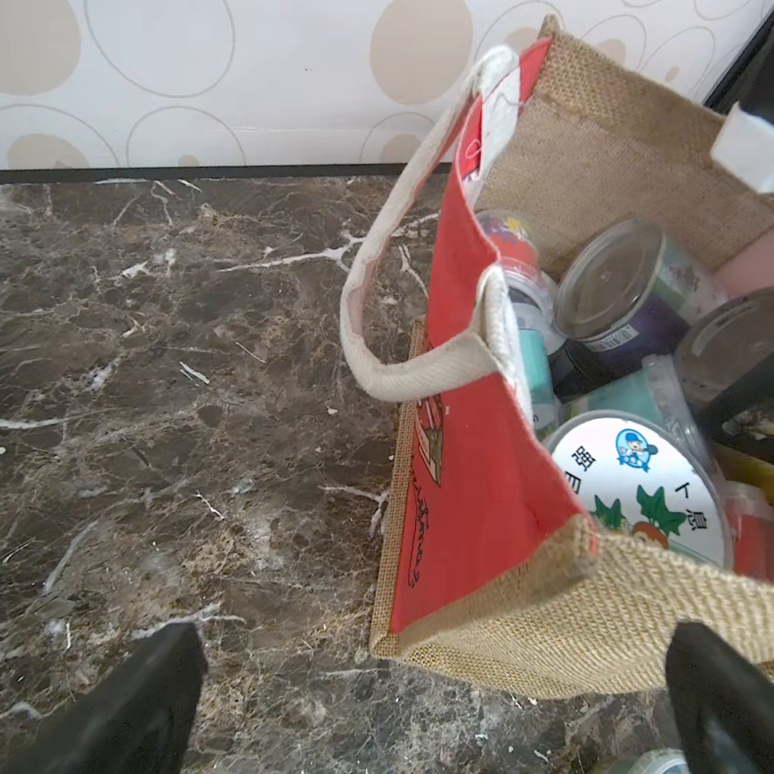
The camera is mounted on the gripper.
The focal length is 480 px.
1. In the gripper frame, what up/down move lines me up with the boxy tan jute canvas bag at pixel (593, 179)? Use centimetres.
Shift 5.8cm up.
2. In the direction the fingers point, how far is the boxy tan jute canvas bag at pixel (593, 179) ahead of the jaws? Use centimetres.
24.8cm in the pointing direction.
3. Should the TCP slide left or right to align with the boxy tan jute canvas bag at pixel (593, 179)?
From what I can see, right.
